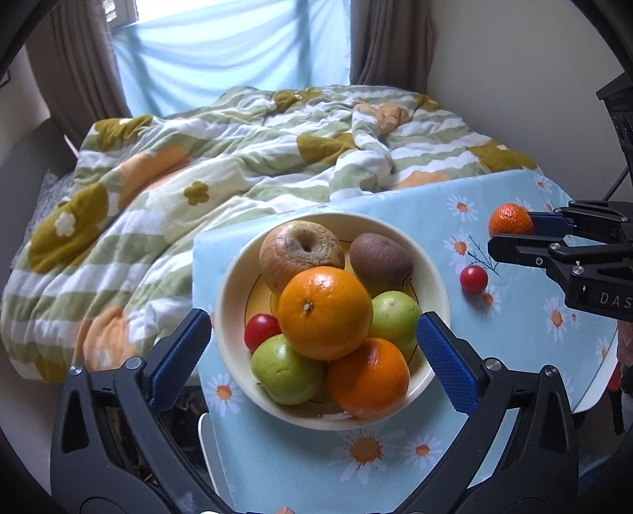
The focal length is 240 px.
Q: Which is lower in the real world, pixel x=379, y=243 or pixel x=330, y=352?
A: pixel x=379, y=243
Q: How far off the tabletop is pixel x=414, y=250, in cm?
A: 3.4 centimetres
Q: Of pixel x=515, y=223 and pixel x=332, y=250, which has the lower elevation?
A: pixel x=332, y=250
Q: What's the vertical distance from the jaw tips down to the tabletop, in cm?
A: 9.3 centimetres
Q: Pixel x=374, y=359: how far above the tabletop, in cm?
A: 6.8 centimetres
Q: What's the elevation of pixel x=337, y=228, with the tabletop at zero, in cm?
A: 2.4 centimetres
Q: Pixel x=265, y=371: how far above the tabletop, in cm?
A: 5.6 centimetres
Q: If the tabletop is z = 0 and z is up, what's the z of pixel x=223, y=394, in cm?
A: 0.0 centimetres
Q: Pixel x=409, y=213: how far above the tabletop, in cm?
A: 0.0 centimetres
